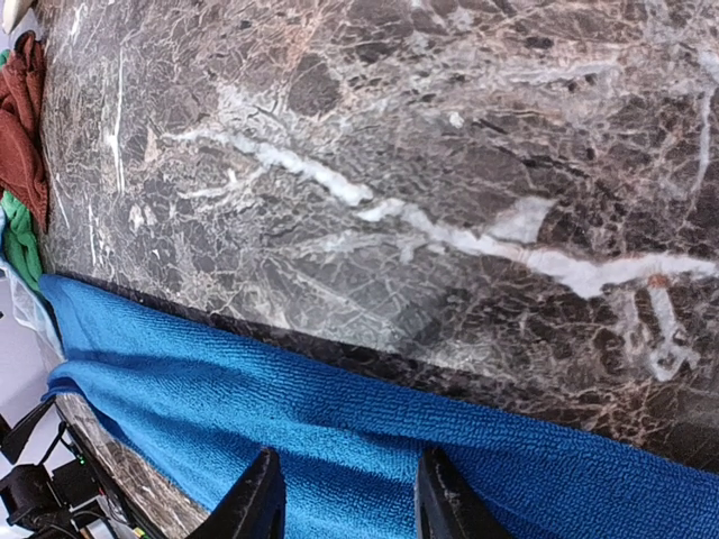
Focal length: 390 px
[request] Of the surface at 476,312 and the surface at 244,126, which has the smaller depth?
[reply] The surface at 476,312.
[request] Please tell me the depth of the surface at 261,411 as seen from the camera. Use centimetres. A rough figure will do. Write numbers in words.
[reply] Twelve centimetres.
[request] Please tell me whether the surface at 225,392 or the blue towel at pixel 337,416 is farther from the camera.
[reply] The surface at 225,392.
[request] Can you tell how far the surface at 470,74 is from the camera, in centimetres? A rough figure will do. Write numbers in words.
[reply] Seven centimetres.
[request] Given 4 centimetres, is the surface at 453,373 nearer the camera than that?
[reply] No.
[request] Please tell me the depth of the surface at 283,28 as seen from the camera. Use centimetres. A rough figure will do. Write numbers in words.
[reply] Nine centimetres.
